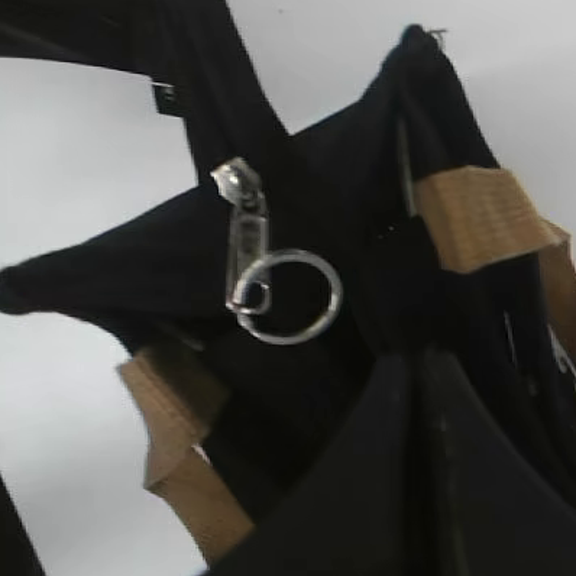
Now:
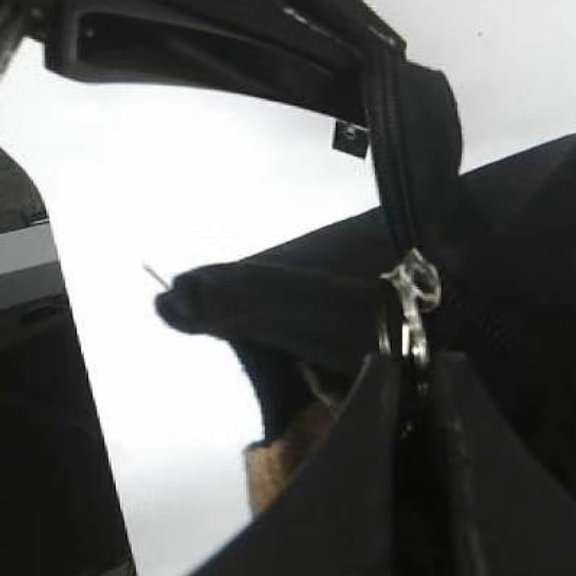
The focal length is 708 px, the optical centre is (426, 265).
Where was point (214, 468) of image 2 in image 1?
[96, 447]
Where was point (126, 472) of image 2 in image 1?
[8, 465]
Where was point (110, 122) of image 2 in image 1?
out of view
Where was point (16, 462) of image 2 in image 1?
out of view
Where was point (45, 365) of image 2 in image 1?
out of view
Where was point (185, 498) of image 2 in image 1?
[71, 480]
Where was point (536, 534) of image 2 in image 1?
on the gripper
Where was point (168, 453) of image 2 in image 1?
[48, 441]
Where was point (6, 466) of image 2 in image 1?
out of view
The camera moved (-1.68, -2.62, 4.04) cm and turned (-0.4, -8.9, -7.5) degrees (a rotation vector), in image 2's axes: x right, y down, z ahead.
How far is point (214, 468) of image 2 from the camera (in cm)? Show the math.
Match in image 1: (96, 447)
Lens distortion: small
With the camera's turn undone = (96, 447) rotated by (0.4, 8.9, 7.5) degrees = (203, 396)
Shift in y = 396 - 468 = -72 px
Pixels from centre = 396 - 265 = 131 px
Depth = (focal length * move down - pixels from centre * move ahead) / shift = (708 * (-2.62) - 131 * 4.04) / (-72) = (-1854.96 - 529.24) / (-72) = -2384.2 / (-72) = 33.1 cm
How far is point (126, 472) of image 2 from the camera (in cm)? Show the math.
Match in image 1: (8, 465)
Lens distortion: small
With the camera's turn undone = (8, 465) rotated by (0.4, 8.9, 7.5) degrees = (125, 400)
Shift in y = 400 - 472 = -72 px
Pixels from centre = 400 - 265 = 135 px
Depth = (focal length * move down - pixels from centre * move ahead) / shift = (708 * (-2.62) - 135 * 4.04) / (-72) = (-1854.96 - 545.4) / (-72) = -2400.36 / (-72) = 33.3 cm
